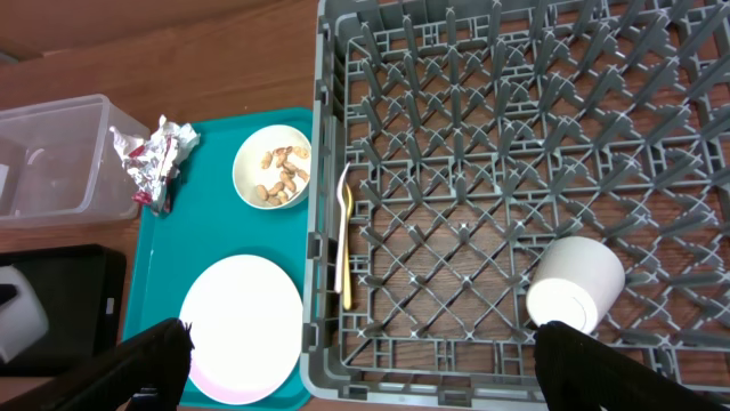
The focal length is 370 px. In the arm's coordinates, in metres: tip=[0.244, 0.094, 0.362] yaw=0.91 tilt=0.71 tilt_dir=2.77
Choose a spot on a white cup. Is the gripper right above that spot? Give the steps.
White cup: pixel (576, 285)
Where the gripper would land: (436, 307)
Offset right in the image: about 0.121 m
Offset up in the image: about 0.020 m
Image right, in the arm's axes = (cos(yaw), sin(yaw)) = (cos(0.91), sin(0.91)) = (0.614, 0.790)
Image up, in the arm's axes = (-sin(yaw), cos(yaw)) = (-0.790, 0.614)
Move = offset right * image right + offset up * image up = 0.121 * (0.614, 0.790) + 0.020 * (-0.790, 0.614) = (0.058, 0.108) m
Target = tip + move = (0.244, 0.094) + (0.058, 0.108) = (0.302, 0.202) m
Distance to move = sqrt(0.058^2 + 0.108^2) = 0.123 m
Lined up (within 0.02 m)? 0.123 >= 0.02, so no
